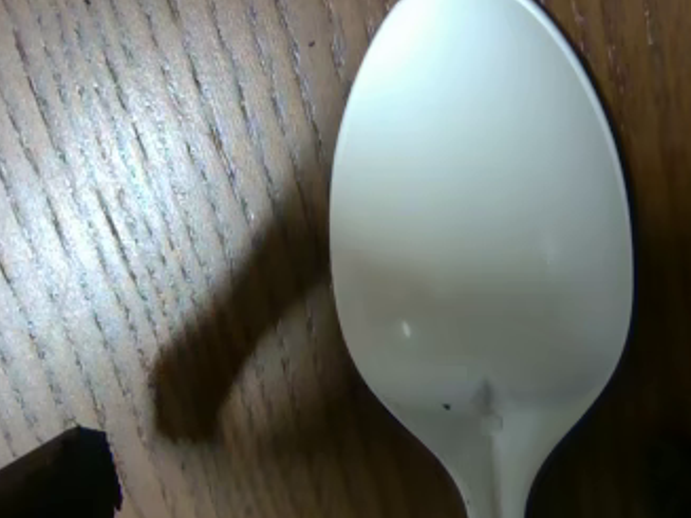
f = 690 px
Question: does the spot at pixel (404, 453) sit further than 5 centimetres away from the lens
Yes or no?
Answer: Yes

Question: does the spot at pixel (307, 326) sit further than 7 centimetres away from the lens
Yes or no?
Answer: Yes

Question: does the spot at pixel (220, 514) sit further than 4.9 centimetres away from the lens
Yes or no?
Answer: Yes

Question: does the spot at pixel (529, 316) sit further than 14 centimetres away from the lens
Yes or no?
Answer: No

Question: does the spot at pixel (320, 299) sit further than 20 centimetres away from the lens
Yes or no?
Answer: No

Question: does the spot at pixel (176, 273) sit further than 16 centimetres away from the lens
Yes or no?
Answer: No

